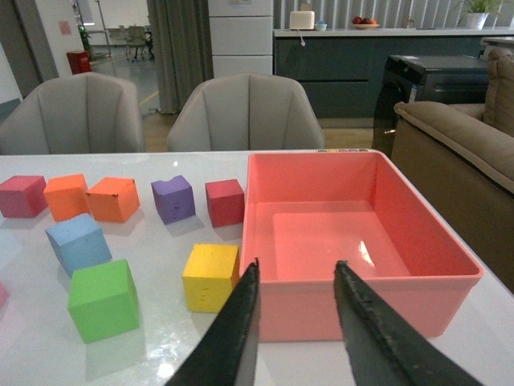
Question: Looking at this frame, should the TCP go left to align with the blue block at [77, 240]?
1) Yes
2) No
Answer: 1

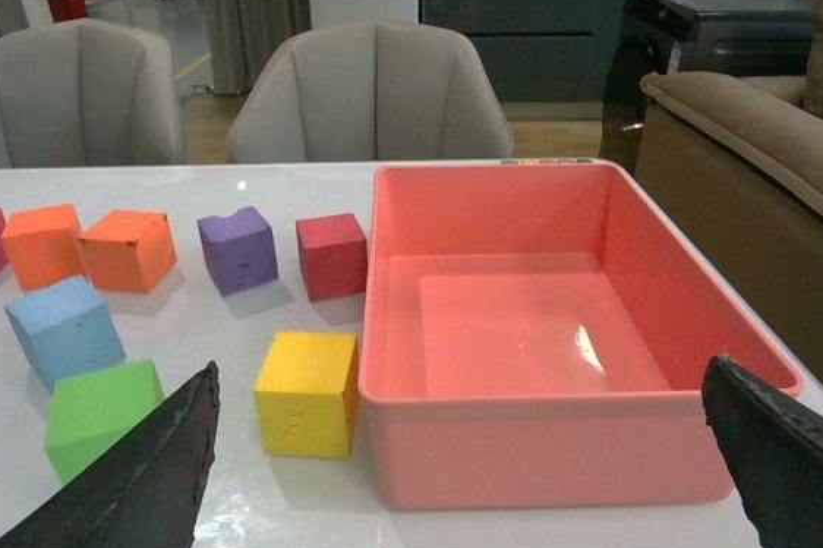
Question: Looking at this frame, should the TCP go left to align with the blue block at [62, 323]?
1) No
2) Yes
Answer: 2

